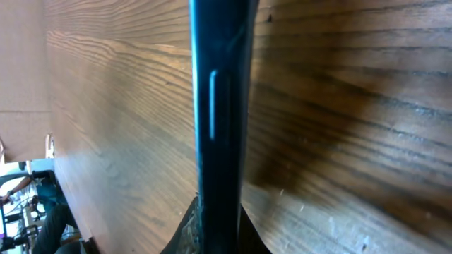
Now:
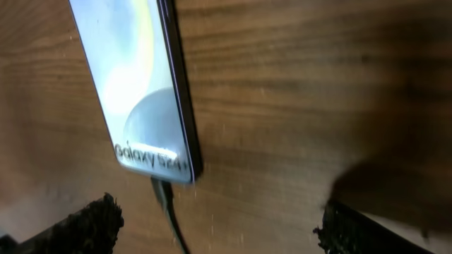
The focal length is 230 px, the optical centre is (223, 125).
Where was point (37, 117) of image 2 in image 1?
[128, 104]
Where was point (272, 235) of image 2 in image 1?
out of view
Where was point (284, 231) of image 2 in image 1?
out of view
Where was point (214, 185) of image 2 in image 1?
out of view
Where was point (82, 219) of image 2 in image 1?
on the gripper
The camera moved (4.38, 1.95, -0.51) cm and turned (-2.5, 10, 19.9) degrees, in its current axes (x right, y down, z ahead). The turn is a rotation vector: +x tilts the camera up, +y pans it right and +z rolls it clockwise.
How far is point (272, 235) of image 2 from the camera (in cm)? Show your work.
In image 1: out of view, so can't triangulate
Depth by eye ≈ 12.3 cm
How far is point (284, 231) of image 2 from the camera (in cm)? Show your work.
In image 1: out of view, so can't triangulate
Depth by eye ≈ 11.8 cm
